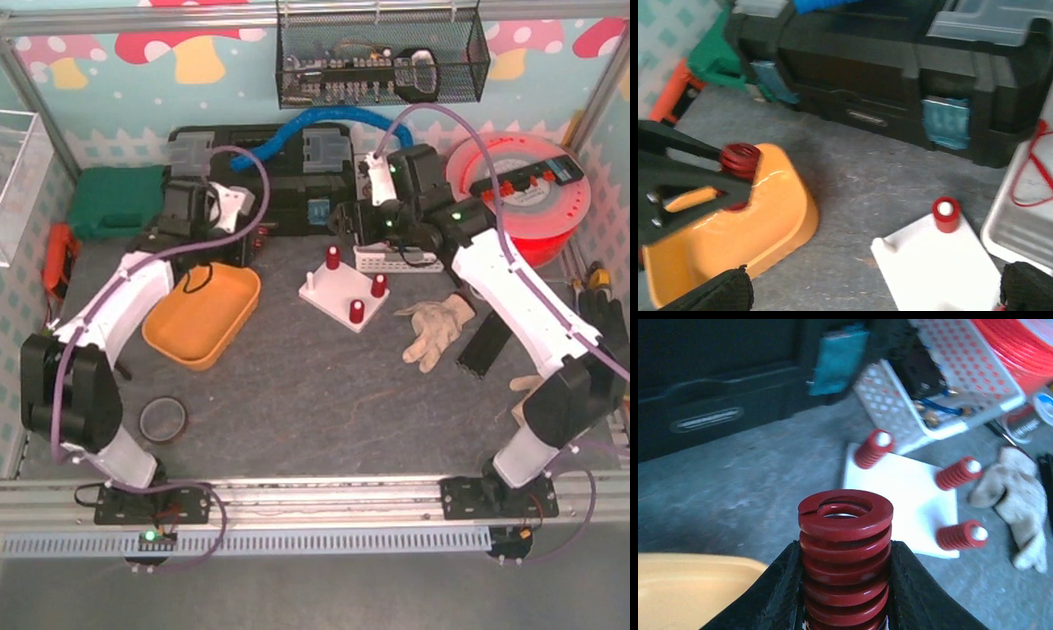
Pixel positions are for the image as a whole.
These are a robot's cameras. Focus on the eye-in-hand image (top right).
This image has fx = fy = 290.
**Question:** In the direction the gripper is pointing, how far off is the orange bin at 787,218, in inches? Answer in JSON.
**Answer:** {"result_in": 11}

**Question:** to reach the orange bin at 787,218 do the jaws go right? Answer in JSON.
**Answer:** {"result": false}

